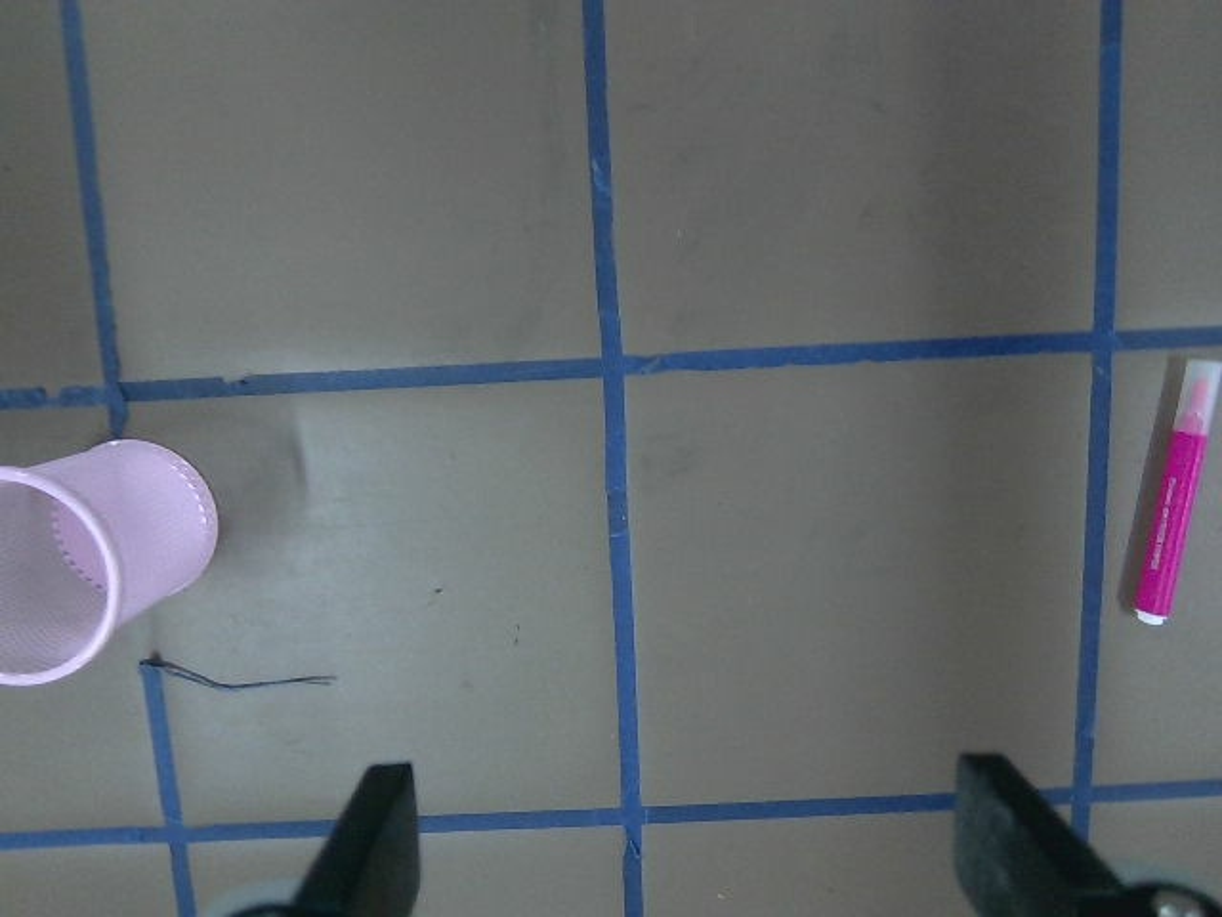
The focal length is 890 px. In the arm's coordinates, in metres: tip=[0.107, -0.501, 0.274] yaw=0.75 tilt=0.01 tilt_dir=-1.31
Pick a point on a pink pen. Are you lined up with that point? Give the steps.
Pink pen: at (1198, 396)
Where the gripper would land: (646, 511)
Offset right in the image ≈ 0.267 m
Offset up in the image ≈ 0.053 m
Image right, in the arm's axes = (cos(yaw), sin(yaw)) = (cos(0.75), sin(0.75)) = (0.732, 0.682)
Image up, in the arm's axes = (-sin(yaw), cos(yaw)) = (-0.682, 0.732)
Move = offset right × image right + offset up × image up = 0.267 × (0.732, 0.682) + 0.053 × (-0.682, 0.732) = (0.159, 0.221) m
Goal = tip + move = (0.107, -0.501) + (0.159, 0.221) = (0.266, -0.280) m
Length of the move = √(0.159² + 0.221²) = 0.272 m
Lined up (within 0.02 m)? 0.272 ≥ 0.02, so no
